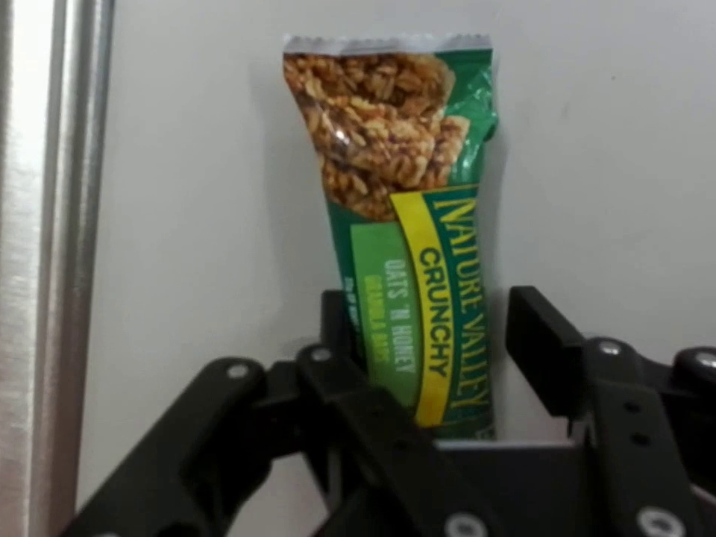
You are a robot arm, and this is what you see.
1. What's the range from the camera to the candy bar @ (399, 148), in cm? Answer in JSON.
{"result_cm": 14.0}
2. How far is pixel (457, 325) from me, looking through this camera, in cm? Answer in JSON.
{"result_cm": 14.8}
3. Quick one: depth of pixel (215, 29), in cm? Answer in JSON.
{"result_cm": 15.3}
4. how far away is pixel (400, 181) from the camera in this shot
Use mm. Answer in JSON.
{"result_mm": 140}
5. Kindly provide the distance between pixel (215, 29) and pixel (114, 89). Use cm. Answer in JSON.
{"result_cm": 3.4}
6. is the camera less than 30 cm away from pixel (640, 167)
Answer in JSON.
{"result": true}
